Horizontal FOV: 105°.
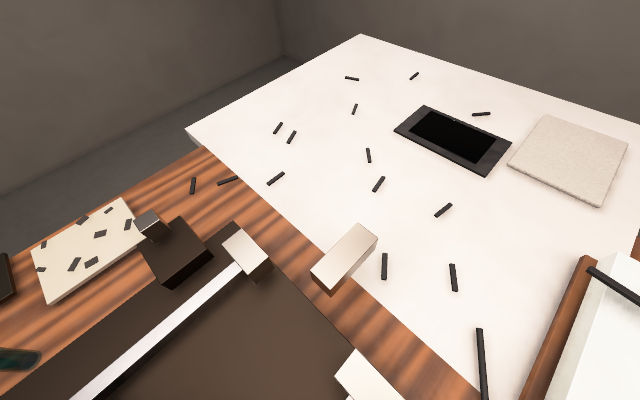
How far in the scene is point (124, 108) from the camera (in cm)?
200.6

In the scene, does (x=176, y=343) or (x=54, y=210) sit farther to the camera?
(x=54, y=210)

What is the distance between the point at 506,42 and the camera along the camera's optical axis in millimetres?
1373

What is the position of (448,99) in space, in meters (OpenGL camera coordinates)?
(0.465, 0.363, -0.898)

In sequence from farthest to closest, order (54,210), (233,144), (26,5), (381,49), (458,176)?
(54,210)
(26,5)
(381,49)
(233,144)
(458,176)

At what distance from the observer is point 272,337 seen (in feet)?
1.44

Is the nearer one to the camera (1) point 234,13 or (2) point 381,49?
(2) point 381,49

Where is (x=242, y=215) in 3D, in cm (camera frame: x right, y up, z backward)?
(-20.4, -4.1, -65.4)

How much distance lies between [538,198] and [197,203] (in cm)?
89.8

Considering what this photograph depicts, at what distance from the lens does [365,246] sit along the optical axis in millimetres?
445

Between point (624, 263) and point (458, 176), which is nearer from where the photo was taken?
point (624, 263)

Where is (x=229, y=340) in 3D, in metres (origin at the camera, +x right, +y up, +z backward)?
(-0.161, -0.249, -0.441)

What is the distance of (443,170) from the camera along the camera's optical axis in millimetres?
706

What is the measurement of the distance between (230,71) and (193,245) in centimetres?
246.4

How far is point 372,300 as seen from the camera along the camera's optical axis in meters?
0.51

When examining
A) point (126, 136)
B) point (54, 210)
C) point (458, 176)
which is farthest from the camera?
point (126, 136)

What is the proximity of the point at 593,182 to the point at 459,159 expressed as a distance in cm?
31.8

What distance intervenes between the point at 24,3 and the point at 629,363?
8.927ft

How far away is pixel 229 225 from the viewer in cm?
57.9

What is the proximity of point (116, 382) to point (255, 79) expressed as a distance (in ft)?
8.62

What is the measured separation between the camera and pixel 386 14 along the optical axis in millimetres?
1737

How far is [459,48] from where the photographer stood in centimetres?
155.0

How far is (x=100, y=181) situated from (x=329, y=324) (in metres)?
2.14
